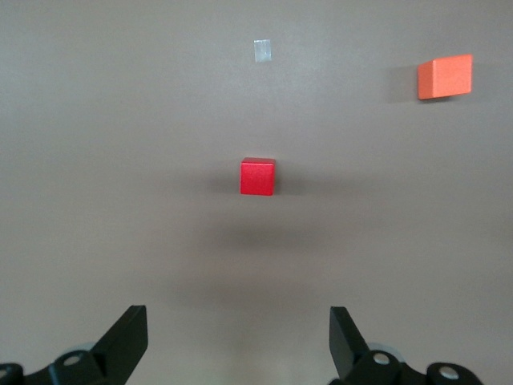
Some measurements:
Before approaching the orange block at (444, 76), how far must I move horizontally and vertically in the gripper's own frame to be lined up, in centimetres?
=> 25.6 right; 19.9 up
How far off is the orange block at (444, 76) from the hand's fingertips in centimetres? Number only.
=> 41.8
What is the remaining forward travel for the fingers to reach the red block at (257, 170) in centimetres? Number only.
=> 29.8
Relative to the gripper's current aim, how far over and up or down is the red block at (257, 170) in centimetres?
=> 0.8 right; 7.4 up
